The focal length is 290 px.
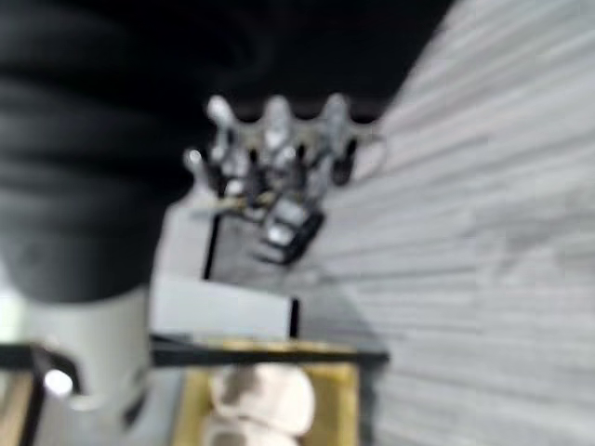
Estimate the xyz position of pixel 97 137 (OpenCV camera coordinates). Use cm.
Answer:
(-5.1, -2.7, 8.0)

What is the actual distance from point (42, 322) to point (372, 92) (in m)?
0.137

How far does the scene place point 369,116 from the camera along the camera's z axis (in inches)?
4.02

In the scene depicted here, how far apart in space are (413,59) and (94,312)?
14.3 centimetres

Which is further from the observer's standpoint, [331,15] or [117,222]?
[117,222]

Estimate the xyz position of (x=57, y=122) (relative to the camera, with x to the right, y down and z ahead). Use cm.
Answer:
(-6.4, -3.3, 8.3)

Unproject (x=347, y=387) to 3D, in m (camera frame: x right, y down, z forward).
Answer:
(0.134, 0.318, 0.618)

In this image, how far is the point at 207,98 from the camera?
0.248 ft

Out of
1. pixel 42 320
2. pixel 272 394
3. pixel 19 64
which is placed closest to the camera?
pixel 19 64

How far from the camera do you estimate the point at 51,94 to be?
0.255 feet

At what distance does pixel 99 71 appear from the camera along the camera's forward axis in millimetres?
57

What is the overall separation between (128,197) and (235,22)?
67 millimetres

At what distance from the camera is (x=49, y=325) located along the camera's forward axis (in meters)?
0.097

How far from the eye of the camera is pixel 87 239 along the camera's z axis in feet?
0.358

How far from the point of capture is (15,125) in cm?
8.1

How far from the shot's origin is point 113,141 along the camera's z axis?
76 mm

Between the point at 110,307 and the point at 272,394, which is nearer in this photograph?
the point at 110,307

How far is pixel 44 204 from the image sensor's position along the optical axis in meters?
0.098

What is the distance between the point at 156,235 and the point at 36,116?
0.061m

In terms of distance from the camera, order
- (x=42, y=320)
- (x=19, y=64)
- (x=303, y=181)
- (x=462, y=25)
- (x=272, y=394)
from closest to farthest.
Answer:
(x=19, y=64), (x=42, y=320), (x=303, y=181), (x=272, y=394), (x=462, y=25)

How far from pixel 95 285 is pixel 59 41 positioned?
0.095 meters

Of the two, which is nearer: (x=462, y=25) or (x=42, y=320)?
(x=42, y=320)

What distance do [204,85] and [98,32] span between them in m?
0.023
